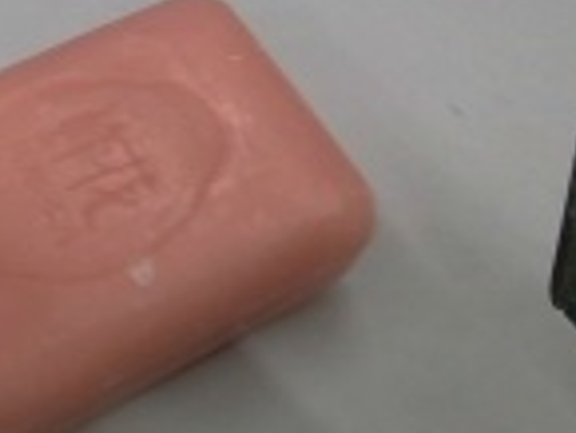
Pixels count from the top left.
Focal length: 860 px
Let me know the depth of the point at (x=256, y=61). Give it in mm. Close to 140 mm.
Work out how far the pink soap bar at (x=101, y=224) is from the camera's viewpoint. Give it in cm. 12.3 cm from the camera.
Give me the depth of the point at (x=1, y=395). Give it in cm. I'd say 11.4 cm.
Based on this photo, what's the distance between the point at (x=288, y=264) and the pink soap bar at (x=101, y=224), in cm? It's about 2.8 cm.
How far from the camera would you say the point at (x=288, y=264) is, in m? 0.130 m.
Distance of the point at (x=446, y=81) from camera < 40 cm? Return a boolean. True
